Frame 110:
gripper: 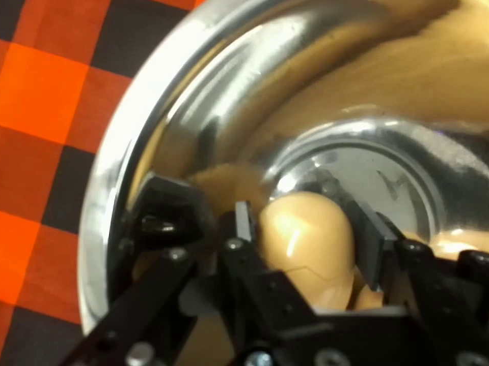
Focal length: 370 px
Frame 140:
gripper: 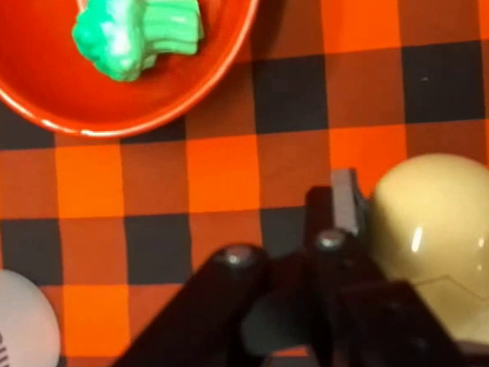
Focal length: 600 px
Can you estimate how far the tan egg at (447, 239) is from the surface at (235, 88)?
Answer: 21.2cm
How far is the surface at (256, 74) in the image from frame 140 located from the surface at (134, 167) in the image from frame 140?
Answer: 8.9cm
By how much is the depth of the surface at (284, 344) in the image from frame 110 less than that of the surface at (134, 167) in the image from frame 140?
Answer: 28.0cm
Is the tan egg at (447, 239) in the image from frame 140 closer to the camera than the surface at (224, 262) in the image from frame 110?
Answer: no
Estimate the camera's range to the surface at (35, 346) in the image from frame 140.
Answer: 36.6cm
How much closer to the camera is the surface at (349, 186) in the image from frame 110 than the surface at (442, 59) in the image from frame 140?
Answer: 11.3cm
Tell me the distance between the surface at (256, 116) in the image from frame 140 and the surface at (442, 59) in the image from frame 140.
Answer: 10.4cm
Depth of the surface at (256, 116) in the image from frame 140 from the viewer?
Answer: 33.2cm
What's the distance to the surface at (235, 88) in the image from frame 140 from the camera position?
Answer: 33.4cm
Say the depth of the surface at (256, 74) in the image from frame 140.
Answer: 32.9cm
